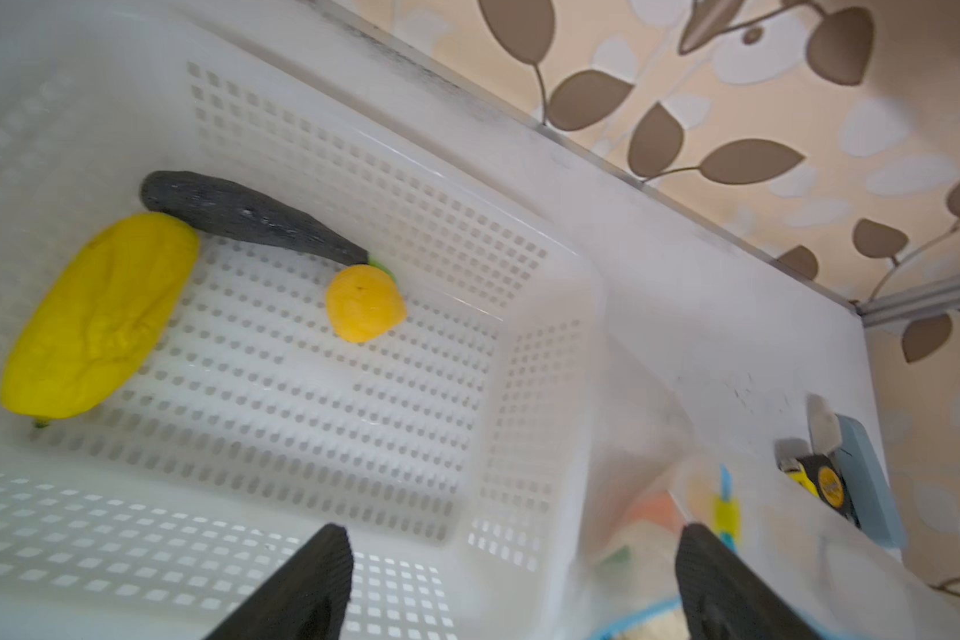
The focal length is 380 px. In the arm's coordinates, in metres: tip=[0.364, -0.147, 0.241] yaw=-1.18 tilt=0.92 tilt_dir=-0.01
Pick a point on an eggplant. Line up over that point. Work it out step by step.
Eggplant: pixel (216, 205)
Going straight down, the gripper lands at: (374, 505)
Error right in the image ~ -0.128 m
Error up in the image ~ 0.182 m
Image right, in the arm's axes = (cos(yaw), sin(yaw)) = (cos(-1.18), sin(-1.18)) = (0.381, -0.925)
Image up, in the arm's axes = (-sin(yaw), cos(yaw)) = (0.925, 0.381)
Move = error right * image right + error up * image up = -0.128 * (0.381, -0.925) + 0.182 * (0.925, 0.381) = (0.120, 0.188) m
Goal = tip + move = (0.364, -0.147) + (0.120, 0.188) = (0.484, 0.041) m
Distance to move = sqrt(0.120**2 + 0.188**2) = 0.223 m
Lined up before the move (within 0.02 m)? 0.223 >= 0.02, so no
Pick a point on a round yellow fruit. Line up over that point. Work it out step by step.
Round yellow fruit: pixel (365, 305)
Going straight down, the gripper lands at: (374, 505)
Error right in the image ~ -0.027 m
Error up in the image ~ 0.124 m
Image right, in the arm's axes = (cos(yaw), sin(yaw)) = (cos(-1.18), sin(-1.18)) = (0.381, -0.925)
Image up, in the arm's axes = (-sin(yaw), cos(yaw)) = (0.925, 0.381)
Move = error right * image right + error up * image up = -0.027 * (0.381, -0.925) + 0.124 * (0.925, 0.381) = (0.104, 0.072) m
Goal = tip + move = (0.364, -0.147) + (0.104, 0.072) = (0.468, -0.075) m
Distance to move = sqrt(0.104**2 + 0.072**2) = 0.126 m
Lined up before the move (within 0.02 m)? 0.126 >= 0.02, so no
